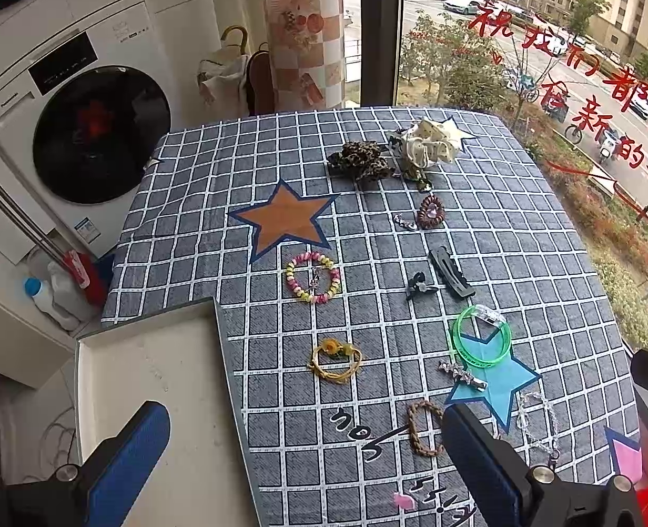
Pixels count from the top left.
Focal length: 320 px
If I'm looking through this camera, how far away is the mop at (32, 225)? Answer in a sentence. Seen from the camera, the mop at (32, 225) lies at a depth of 678 mm.
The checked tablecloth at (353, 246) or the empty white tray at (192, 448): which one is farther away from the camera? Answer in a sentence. Of the checked tablecloth at (353, 246) and the empty white tray at (192, 448), the more remote from the camera is the checked tablecloth.
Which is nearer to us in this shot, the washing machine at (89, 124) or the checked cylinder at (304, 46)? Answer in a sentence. Of the washing machine at (89, 124) and the checked cylinder at (304, 46), nearest the camera position is the checked cylinder.
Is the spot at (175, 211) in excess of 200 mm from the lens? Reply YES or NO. YES
